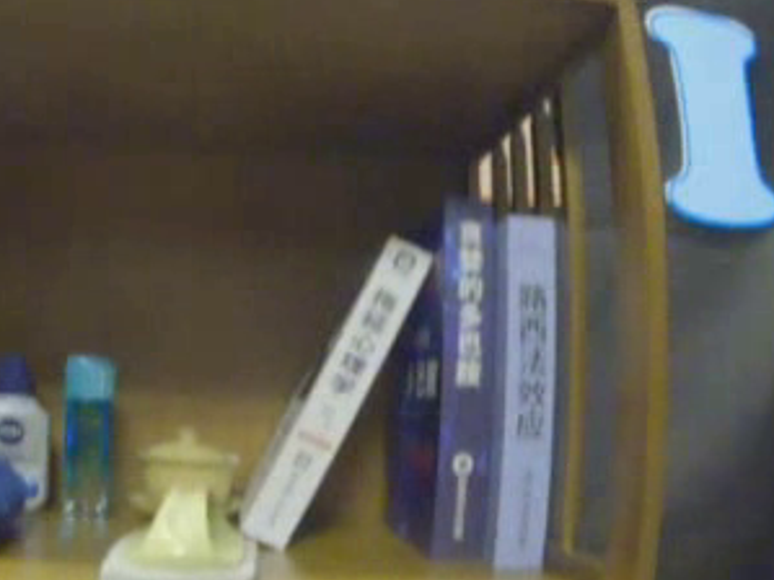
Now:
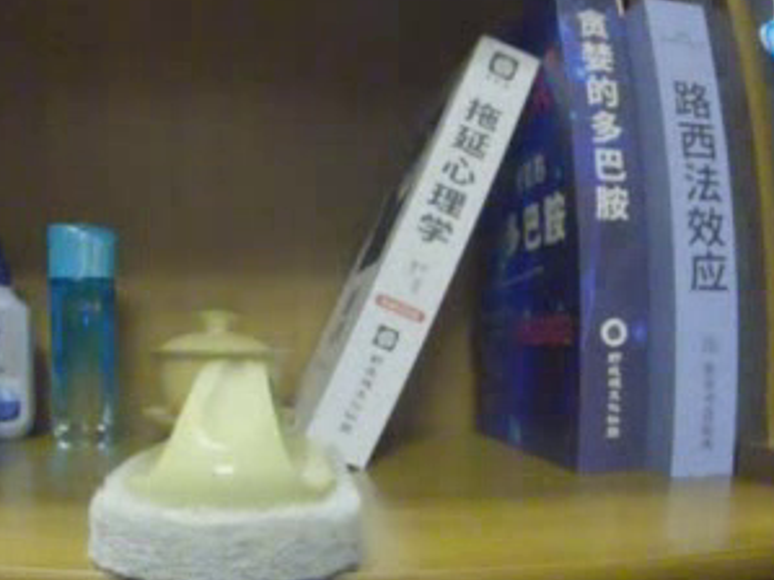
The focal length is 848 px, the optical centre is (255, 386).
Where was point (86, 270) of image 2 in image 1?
[93, 393]
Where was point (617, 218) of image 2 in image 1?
[470, 384]
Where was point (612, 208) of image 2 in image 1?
[467, 376]
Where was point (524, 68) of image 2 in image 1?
[419, 263]
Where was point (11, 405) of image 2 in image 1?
[33, 487]
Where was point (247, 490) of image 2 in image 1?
[189, 562]
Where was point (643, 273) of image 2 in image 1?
[485, 423]
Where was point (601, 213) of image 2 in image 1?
[459, 380]
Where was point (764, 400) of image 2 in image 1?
[563, 518]
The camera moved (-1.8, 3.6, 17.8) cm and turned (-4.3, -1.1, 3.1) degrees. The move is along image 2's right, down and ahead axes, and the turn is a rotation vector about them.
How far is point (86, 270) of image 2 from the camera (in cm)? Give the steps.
Match in image 1: (93, 393)
Lens distortion: too large to triangulate
Estimated depth ≈ 47.4 cm
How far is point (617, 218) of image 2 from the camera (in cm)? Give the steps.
Match in image 1: (470, 384)
Lens distortion: too large to triangulate
Estimated depth ≈ 36.4 cm
